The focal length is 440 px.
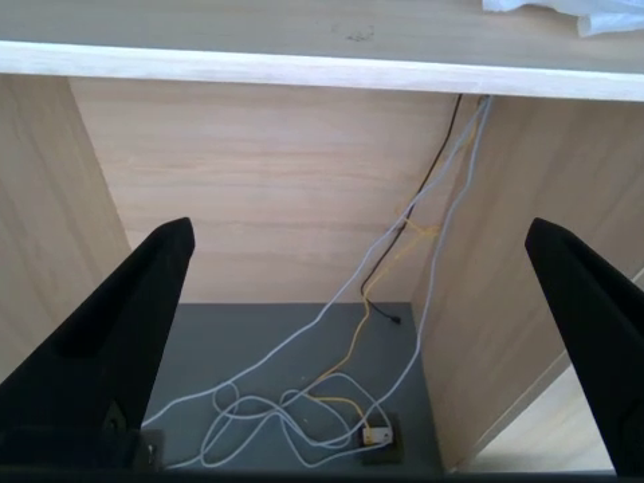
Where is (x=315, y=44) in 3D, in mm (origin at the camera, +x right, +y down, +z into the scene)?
(-3, -113, 261)

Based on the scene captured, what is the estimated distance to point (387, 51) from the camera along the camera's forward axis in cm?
26.0

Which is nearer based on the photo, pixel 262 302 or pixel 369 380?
pixel 369 380

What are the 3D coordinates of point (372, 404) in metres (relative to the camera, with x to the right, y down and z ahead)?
(0.125, 0.400, 1.082)

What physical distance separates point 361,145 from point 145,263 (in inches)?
32.09

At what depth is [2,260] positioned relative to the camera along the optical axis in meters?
0.610

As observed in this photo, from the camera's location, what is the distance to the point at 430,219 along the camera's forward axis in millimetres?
1021

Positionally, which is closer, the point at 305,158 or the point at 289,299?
the point at 305,158

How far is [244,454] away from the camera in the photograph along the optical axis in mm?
1009

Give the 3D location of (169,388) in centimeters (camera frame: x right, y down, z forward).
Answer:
(-36.9, 35.9, 109.1)

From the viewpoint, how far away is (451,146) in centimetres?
87.1

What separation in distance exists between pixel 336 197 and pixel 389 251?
0.724 feet

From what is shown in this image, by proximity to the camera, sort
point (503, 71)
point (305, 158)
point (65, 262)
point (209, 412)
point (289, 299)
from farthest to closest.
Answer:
point (289, 299) → point (209, 412) → point (305, 158) → point (65, 262) → point (503, 71)

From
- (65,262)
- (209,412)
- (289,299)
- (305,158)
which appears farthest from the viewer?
(289,299)

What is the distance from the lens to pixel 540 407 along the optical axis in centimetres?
67.3

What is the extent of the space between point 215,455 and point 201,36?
968 mm

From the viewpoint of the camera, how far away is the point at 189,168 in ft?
2.989

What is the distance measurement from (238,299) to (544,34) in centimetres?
105.5

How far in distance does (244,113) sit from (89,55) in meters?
0.600

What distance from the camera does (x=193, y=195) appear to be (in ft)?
3.152

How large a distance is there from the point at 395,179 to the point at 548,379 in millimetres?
489

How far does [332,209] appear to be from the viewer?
1.009 m

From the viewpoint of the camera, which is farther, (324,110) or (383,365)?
(383,365)
